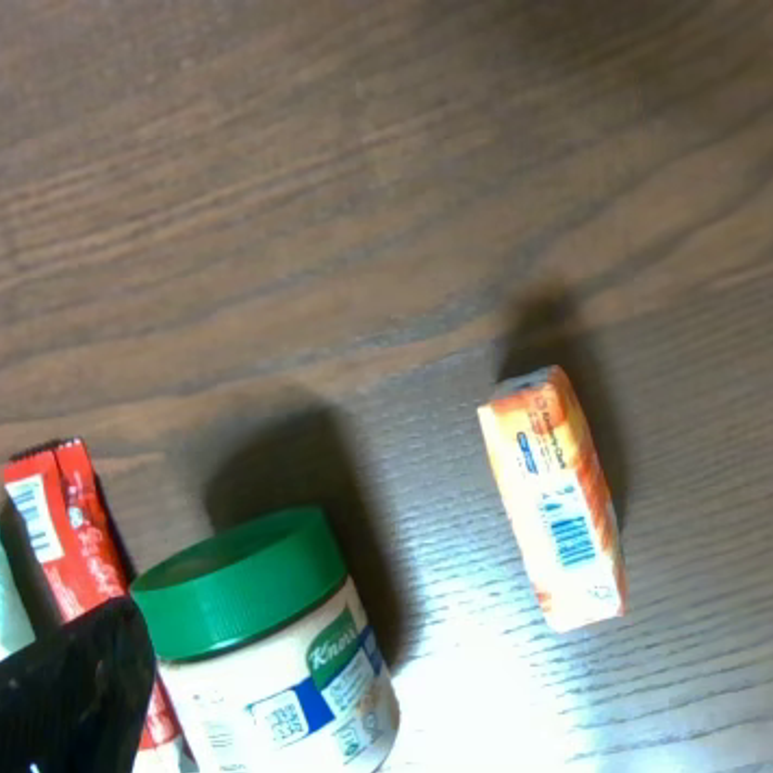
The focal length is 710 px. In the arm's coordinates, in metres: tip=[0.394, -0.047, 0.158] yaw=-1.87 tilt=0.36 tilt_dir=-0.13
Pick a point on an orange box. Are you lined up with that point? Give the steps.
Orange box: pixel (541, 452)
Where the gripper would land: (514, 477)
Error right in the picture ~ 0.008 m
Error up in the picture ~ 0.008 m
Picture right, in the arm's axes = (cos(yaw), sin(yaw)) = (cos(-1.87), sin(-1.87)) = (-0.295, -0.956)
Picture up, in the arm's axes = (-sin(yaw), cos(yaw)) = (0.956, -0.295)
Move = error right * picture right + error up * picture up = 0.008 * (-0.295, -0.956) + 0.008 * (0.956, -0.295) = (0.005, -0.010) m
New position = tip + move = (0.394, -0.047) + (0.005, -0.010) = (0.399, -0.057) m
Length of the move = sqrt(0.005**2 + (-0.010)**2) = 0.011 m
Lined up (within 0.02 m)? 0.011 < 0.02, so yes
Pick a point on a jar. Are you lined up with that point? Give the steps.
Jar: pixel (270, 663)
Where the gripper would land: (514, 477)
Error right in the picture ~ -0.072 m
Error up in the picture ~ -0.056 m
Picture right, in the arm's axes = (cos(yaw), sin(yaw)) = (cos(-1.87), sin(-1.87)) = (-0.295, -0.956)
Picture up, in the arm's axes = (-sin(yaw), cos(yaw)) = (0.956, -0.295)
Move = error right * picture right + error up * picture up = -0.072 * (-0.295, -0.956) + (-0.056) * (0.956, -0.295) = (-0.032, 0.085) m
New position = tip + move = (0.394, -0.047) + (-0.032, 0.085) = (0.362, 0.038) m
Length of the move = sqrt((-0.032)**2 + 0.085**2) = 0.091 m
Lined up (within 0.02 m)? 0.091 >= 0.02, so no
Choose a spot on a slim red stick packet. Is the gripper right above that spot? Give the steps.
Slim red stick packet: pixel (48, 474)
Where the gripper would land: (514, 477)
Error right in the picture ~ -0.180 m
Error up in the picture ~ -0.013 m
Picture right, in the arm's axes = (cos(yaw), sin(yaw)) = (cos(-1.87), sin(-1.87)) = (-0.295, -0.956)
Picture up, in the arm's axes = (-sin(yaw), cos(yaw)) = (0.956, -0.295)
Move = error right * picture right + error up * picture up = -0.180 * (-0.295, -0.956) + (-0.013) * (0.956, -0.295) = (0.041, 0.176) m
New position = tip + move = (0.394, -0.047) + (0.041, 0.176) = (0.435, 0.129) m
Length of the move = sqrt(0.041**2 + 0.176**2) = 0.181 m
Lined up (within 0.02 m)? 0.181 >= 0.02, so no
